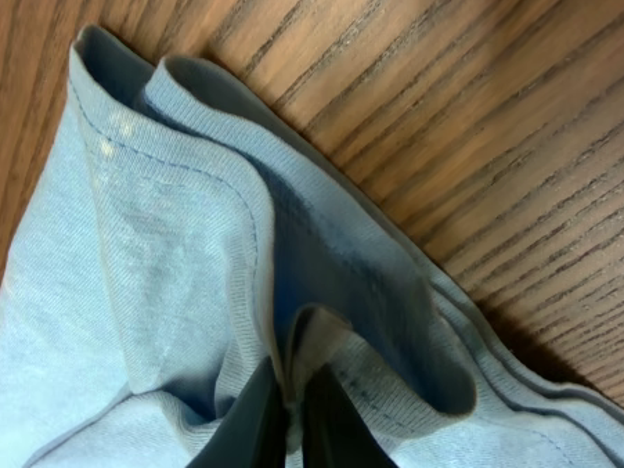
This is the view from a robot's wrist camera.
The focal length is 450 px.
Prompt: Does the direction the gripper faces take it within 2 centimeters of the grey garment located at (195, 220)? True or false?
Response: false

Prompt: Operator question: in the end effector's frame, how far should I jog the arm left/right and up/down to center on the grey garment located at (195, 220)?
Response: You'd move 2.4 centimeters left and 2.5 centimeters up.

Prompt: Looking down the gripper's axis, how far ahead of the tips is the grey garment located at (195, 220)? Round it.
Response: 1 inch from the fingertips.

